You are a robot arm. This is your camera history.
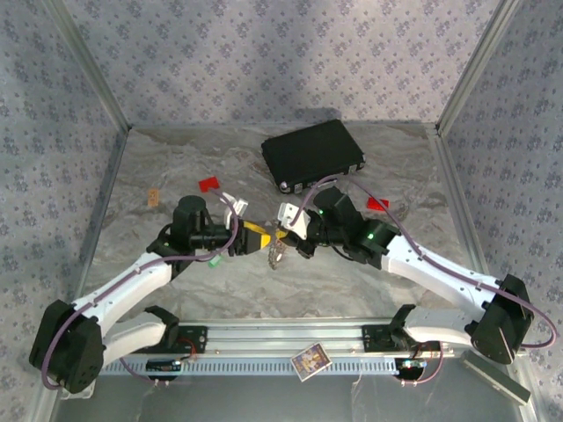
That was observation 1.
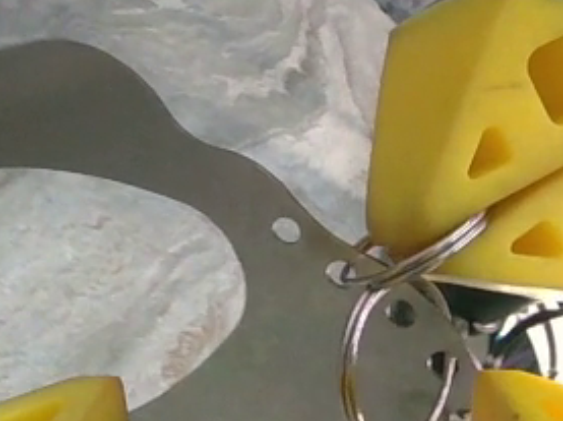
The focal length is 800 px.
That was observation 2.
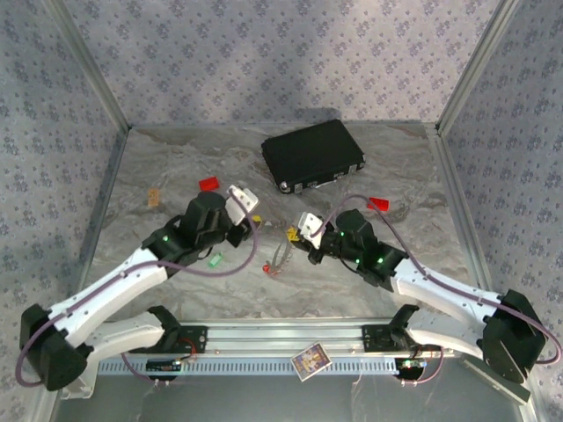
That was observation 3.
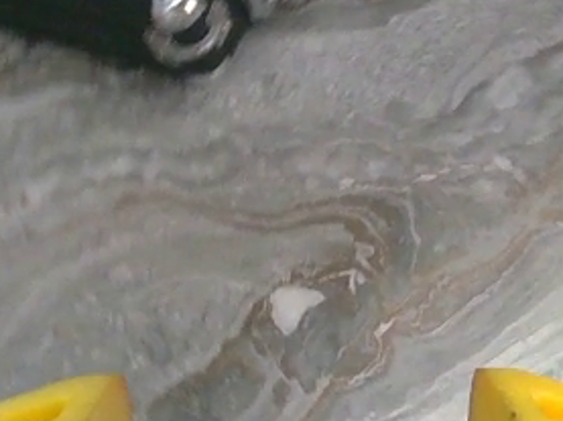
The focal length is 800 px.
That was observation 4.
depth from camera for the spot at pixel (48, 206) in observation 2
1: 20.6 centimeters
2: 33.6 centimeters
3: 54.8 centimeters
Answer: 2
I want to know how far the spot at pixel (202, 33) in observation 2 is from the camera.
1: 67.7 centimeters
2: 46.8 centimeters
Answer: 2
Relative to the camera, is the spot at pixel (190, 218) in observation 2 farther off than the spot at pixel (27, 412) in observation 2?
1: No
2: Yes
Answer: 2
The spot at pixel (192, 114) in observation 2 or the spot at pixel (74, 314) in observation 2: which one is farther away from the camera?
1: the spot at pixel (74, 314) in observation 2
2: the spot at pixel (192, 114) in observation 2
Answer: 2
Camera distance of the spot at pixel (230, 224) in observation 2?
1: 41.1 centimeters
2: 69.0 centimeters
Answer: 1
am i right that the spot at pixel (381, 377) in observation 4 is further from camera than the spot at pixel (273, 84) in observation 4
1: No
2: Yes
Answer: 1
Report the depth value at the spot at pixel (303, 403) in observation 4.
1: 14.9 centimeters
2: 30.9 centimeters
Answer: 2
